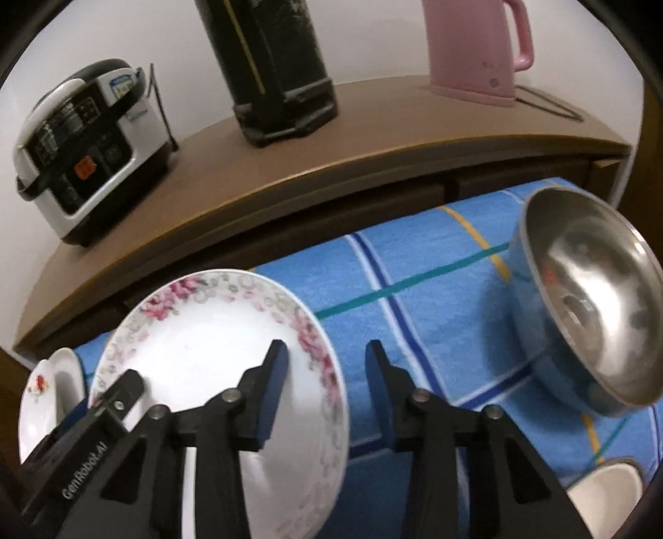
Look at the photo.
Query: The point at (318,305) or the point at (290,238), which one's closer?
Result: The point at (318,305), it seems.
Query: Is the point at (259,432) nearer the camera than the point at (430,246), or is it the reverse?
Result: The point at (259,432) is closest.
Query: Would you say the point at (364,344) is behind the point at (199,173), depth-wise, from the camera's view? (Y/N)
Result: N
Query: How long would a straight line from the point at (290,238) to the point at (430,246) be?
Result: Straight line: 10.5 cm.
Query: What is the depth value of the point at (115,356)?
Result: 12.9 cm.
